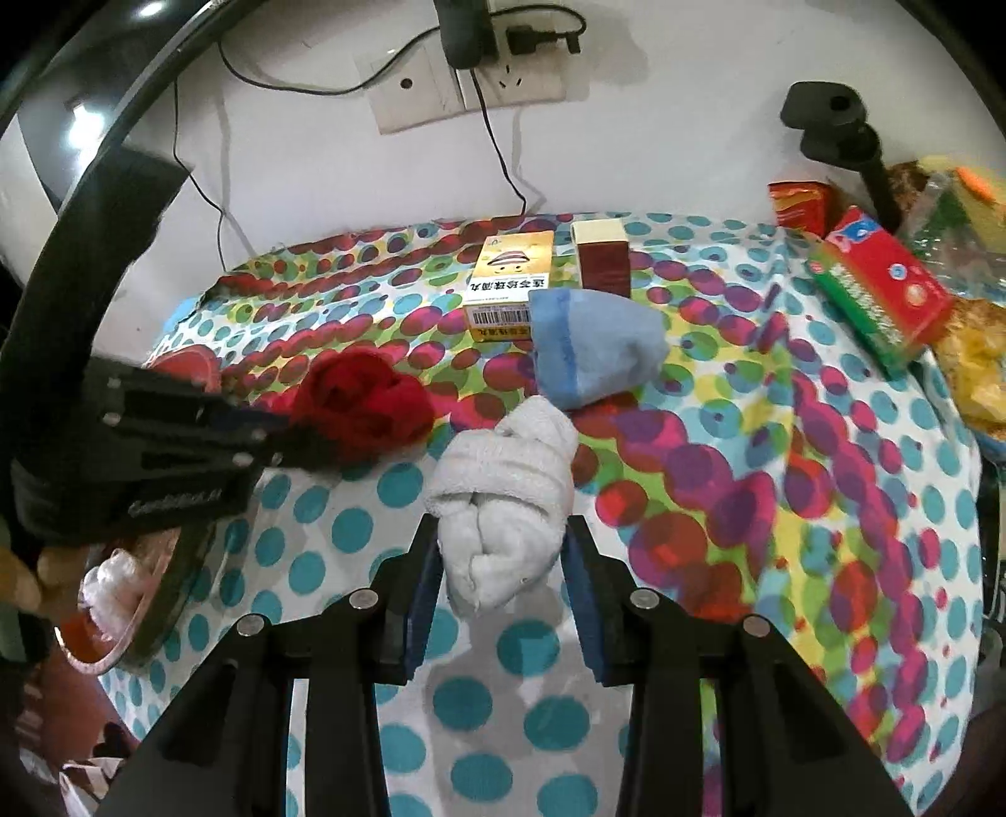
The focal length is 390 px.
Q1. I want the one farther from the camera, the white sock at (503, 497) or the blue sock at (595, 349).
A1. The blue sock

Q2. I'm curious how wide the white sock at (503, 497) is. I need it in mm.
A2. 40 millimeters

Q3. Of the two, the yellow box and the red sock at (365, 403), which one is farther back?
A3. The yellow box

